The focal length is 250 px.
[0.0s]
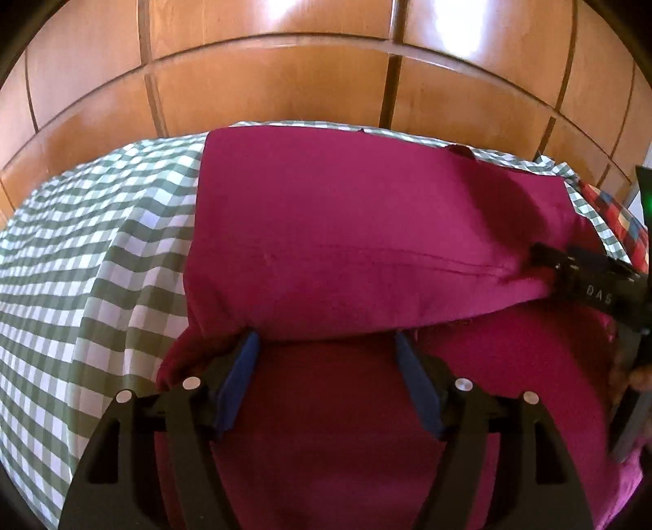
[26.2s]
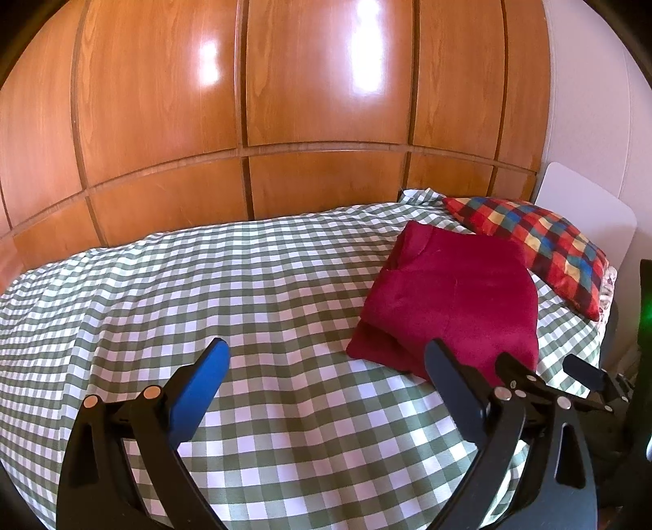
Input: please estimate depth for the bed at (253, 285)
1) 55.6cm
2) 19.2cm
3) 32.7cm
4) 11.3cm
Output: 3
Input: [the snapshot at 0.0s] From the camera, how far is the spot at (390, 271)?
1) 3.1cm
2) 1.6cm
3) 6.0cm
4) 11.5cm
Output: 4
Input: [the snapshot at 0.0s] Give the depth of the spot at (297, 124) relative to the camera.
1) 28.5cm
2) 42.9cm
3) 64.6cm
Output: 1
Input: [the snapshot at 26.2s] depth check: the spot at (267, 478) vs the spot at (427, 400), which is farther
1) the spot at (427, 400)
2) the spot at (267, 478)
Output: 1
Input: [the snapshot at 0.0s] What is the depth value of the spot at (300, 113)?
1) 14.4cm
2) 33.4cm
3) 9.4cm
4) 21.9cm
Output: 2
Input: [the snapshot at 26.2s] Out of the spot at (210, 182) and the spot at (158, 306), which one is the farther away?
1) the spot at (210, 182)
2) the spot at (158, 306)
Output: 1
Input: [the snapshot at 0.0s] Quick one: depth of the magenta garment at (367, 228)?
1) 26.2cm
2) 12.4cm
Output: 2
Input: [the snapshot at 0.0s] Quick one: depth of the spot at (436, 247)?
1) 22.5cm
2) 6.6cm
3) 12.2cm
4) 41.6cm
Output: 3
